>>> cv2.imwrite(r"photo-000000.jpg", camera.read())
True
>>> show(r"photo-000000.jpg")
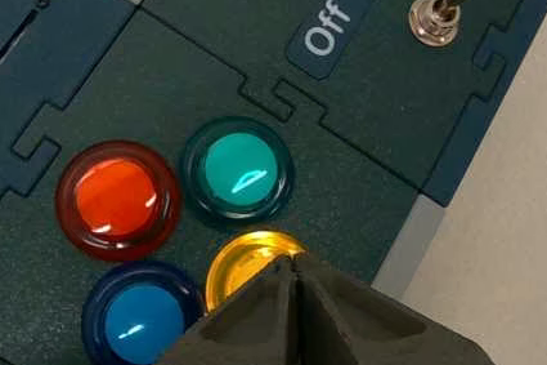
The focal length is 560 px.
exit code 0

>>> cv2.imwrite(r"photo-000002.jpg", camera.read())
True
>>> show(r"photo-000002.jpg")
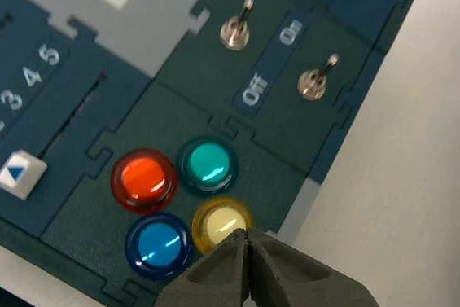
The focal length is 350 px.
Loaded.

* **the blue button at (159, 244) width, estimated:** 0.031 m
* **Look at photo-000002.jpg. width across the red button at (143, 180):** 0.032 m
